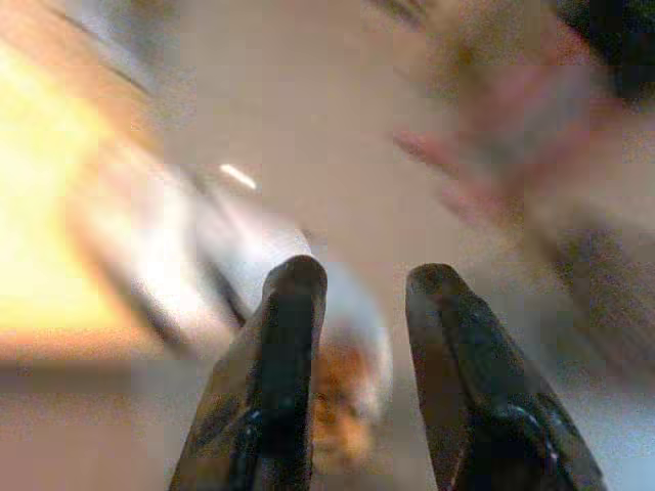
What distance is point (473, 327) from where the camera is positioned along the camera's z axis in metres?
0.070

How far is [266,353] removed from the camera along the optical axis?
6.6cm

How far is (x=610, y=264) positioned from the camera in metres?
0.892

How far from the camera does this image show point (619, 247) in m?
0.909

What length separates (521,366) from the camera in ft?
0.217

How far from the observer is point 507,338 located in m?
0.073

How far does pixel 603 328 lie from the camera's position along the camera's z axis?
84.7 centimetres

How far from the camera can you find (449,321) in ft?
0.237

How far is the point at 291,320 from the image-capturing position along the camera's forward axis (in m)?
0.073
